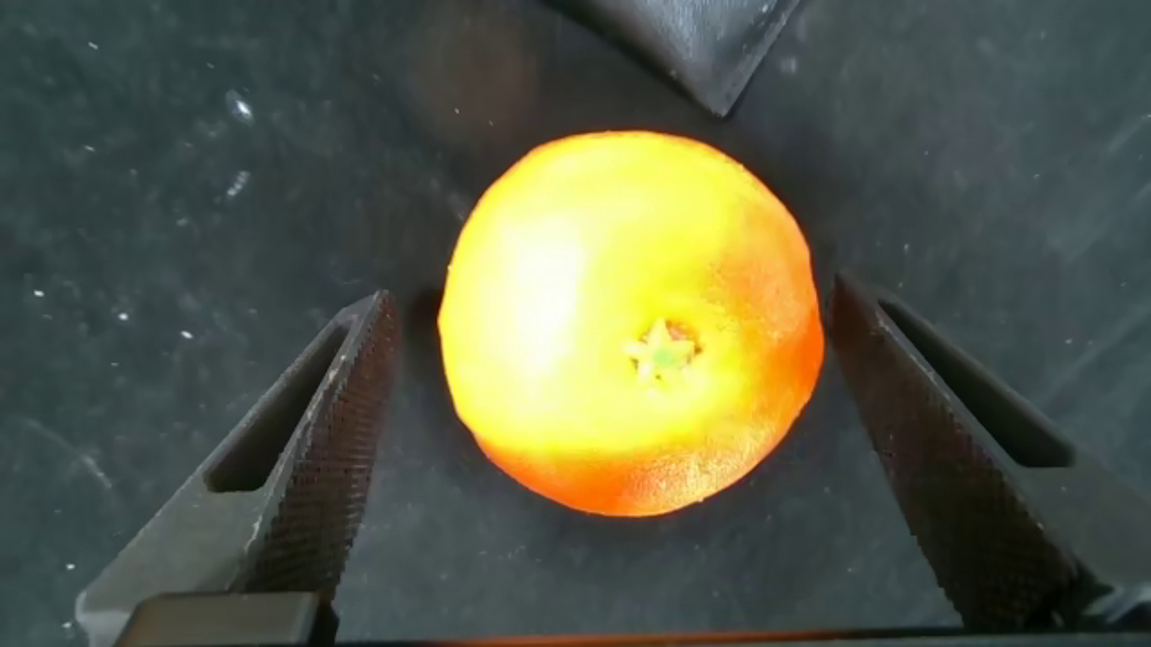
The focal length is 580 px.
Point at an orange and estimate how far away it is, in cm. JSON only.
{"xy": [633, 333], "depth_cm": 8.9}
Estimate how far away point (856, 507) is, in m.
0.162
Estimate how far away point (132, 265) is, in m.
0.126
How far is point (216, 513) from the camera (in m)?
0.071
